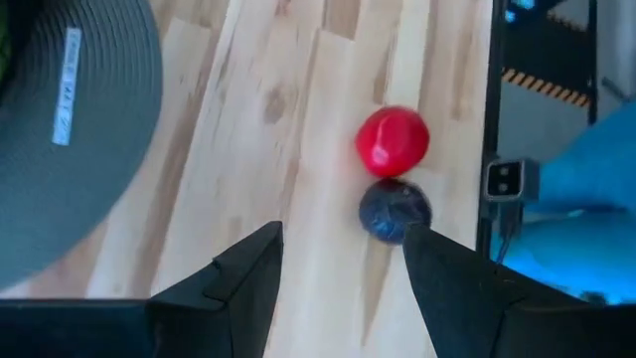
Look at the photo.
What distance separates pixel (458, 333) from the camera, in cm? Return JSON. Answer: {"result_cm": 7.4}
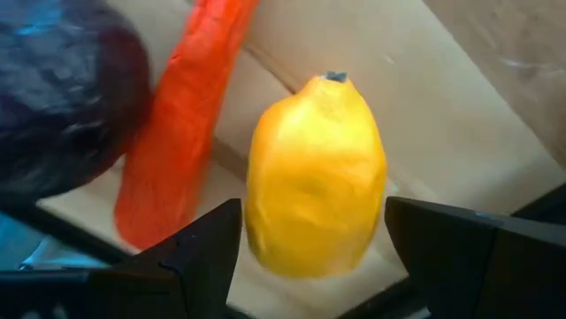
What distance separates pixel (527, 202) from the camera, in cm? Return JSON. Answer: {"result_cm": 13.7}
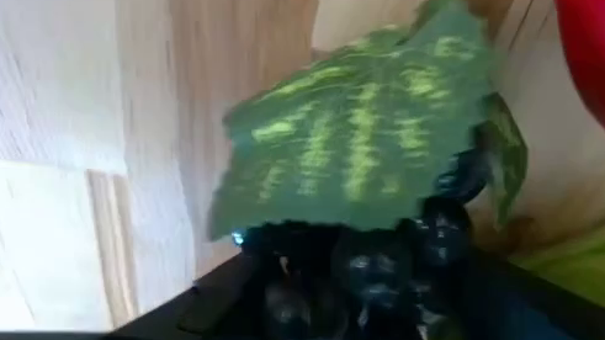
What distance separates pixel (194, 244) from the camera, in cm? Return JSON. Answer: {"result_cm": 13.9}
